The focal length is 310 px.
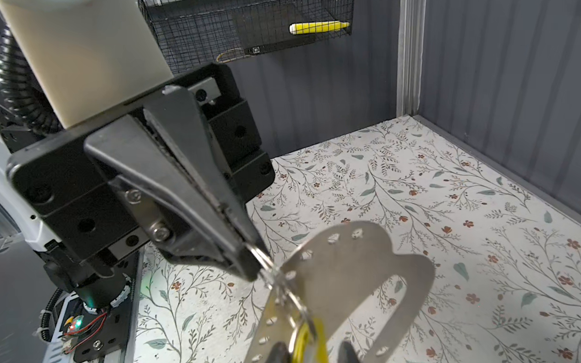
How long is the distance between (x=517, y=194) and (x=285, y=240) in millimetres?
441

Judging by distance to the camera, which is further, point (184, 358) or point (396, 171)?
point (396, 171)

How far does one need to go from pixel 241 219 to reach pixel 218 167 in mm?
24

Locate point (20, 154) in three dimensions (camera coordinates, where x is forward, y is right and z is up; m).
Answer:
(0.127, -0.103, 0.009)

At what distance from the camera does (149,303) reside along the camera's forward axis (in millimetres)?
522

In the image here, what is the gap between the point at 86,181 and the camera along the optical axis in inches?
5.20

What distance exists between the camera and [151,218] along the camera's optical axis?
5.61 inches

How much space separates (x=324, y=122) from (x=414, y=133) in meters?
0.24

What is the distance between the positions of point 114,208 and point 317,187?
54.8 cm

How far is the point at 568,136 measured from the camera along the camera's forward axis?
0.50 m

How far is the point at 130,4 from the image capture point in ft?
0.42

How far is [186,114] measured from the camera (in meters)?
0.13

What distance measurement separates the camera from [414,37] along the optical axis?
2.583 feet

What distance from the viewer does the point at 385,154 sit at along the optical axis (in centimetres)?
72.5

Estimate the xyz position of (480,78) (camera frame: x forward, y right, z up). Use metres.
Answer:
(0.643, 0.411, 0.209)

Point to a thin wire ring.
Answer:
(266,259)

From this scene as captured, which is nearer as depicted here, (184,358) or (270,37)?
(184,358)
